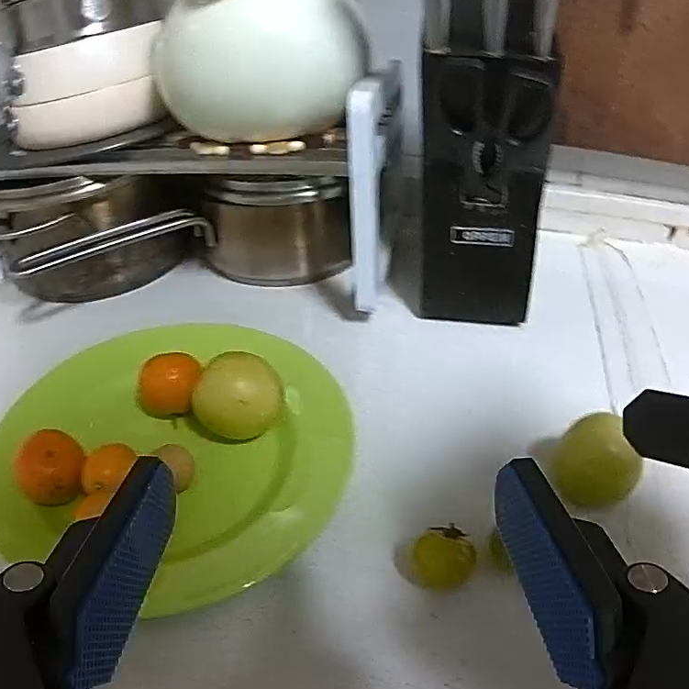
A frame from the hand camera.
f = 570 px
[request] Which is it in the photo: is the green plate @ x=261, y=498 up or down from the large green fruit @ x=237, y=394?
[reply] down
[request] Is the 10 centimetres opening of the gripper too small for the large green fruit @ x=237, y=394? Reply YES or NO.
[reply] NO
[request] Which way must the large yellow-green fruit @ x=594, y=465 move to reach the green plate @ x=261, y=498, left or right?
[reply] left
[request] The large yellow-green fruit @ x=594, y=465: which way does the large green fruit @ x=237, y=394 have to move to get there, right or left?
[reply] right
